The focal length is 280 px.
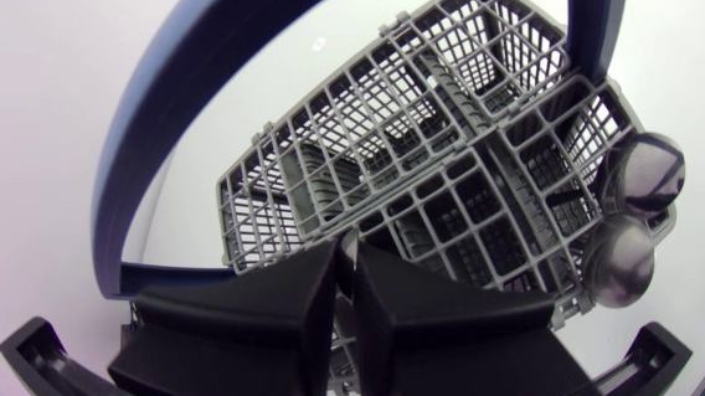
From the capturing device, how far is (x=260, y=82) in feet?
1.22

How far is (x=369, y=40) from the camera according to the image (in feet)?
0.91

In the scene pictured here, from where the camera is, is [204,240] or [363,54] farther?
[204,240]

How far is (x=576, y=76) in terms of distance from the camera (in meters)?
0.08

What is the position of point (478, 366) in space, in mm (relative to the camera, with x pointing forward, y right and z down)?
(38, 21, 29)

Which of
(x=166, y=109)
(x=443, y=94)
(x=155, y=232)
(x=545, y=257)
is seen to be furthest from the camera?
(x=155, y=232)

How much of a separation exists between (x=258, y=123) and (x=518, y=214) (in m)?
0.34

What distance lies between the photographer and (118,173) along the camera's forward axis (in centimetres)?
3.4

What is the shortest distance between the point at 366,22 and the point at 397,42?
205 millimetres

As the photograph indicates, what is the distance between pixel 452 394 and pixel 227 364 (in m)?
0.04

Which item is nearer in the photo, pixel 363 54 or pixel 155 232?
pixel 363 54

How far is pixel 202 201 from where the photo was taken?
0.41m

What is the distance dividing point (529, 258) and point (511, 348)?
0.186 feet

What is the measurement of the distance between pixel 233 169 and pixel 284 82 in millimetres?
215

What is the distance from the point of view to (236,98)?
1.318 ft

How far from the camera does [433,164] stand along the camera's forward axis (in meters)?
0.11

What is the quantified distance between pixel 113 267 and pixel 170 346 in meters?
0.05

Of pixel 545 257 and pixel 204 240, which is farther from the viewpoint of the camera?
pixel 204 240

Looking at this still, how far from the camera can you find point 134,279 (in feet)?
0.31

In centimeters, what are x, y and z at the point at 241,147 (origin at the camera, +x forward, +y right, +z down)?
(37.2, -15.7, -7.0)

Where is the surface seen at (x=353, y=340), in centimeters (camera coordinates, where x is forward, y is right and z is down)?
(11.7, 0.1, 6.5)

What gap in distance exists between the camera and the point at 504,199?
0.311 ft

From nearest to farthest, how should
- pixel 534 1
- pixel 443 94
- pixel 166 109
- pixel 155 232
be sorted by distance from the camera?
pixel 166 109 < pixel 443 94 < pixel 534 1 < pixel 155 232
